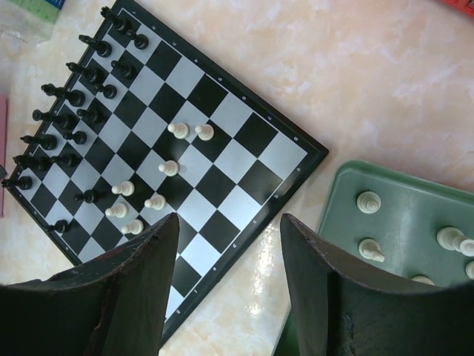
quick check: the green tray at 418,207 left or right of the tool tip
Right, I think.
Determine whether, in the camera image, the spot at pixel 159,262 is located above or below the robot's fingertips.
The spot at pixel 159,262 appears below the robot's fingertips in the camera image.
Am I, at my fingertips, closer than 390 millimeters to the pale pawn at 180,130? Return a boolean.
true
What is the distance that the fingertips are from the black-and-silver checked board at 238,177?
Looks like 132 millimeters.
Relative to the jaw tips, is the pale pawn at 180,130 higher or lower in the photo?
In the photo, the pale pawn at 180,130 appears higher than the jaw tips.
